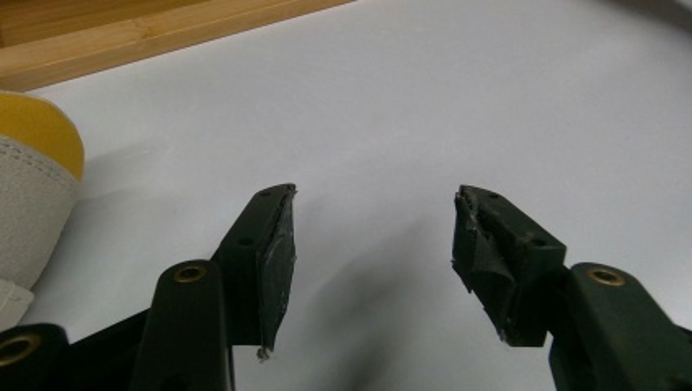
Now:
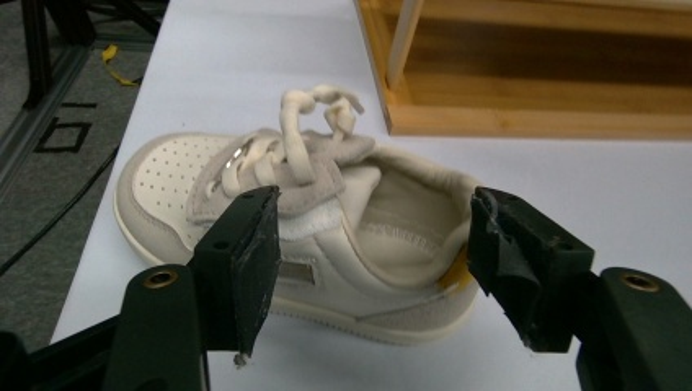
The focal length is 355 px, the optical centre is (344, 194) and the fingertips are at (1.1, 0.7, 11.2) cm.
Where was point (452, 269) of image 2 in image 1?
out of view
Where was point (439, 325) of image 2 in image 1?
out of view
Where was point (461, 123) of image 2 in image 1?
[78, 51]
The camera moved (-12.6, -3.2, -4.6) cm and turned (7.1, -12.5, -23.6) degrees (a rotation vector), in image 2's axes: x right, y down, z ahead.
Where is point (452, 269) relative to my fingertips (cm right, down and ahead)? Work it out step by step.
In image 1: out of view, so can't triangulate
Depth ≈ 11.2 cm
Right of the camera = (x − centre x) × depth / focal length = (452 − 344) × 11.2 / 355 = 3.4 cm
Down from the camera = (y − centre y) × depth / focal length = (269 − 194) × 11.2 / 355 = 2.4 cm
From the fingertips = (right, down, depth) − fingertips = (3.4, 2.4, 11.2) − (1.1, 0.7, 11.2) = (2.3, 1.7, 0.0) cm
Between the fingers? maybe
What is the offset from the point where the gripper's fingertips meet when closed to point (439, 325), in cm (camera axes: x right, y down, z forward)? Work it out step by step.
In image 1: out of view, so can't triangulate
Depth ≈ 15.1 cm
Right of the camera = (x − centre x) × depth / focal length = (439 − 344) × 15.1 / 355 = 4.0 cm
Down from the camera = (y − centre y) × depth / focal length = (325 − 194) × 15.1 / 355 = 5.6 cm
From the fingertips = (right, down, depth) − fingertips = (4.0, 5.6, 15.1) − (1.1, 0.7, 11.2) = (2.9, 4.9, 3.9) cm
Between the fingers? no
